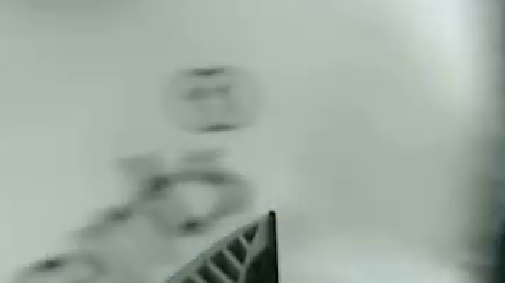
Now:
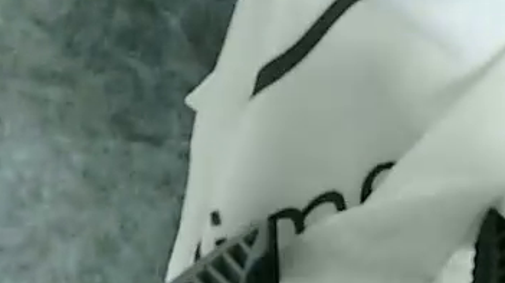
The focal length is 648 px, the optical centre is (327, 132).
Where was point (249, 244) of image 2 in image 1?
on the gripper
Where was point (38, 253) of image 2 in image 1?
out of view
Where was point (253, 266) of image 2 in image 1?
on the gripper
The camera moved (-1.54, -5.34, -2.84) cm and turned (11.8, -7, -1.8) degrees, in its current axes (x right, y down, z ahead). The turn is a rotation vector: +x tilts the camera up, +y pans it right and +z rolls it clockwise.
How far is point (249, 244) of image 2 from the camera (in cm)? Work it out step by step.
Match in image 1: it moves with the camera, so can't triangulate
Depth: about 12.3 cm
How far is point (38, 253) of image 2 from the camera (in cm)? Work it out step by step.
Match in image 1: out of view, so can't triangulate
Depth: about 16.8 cm
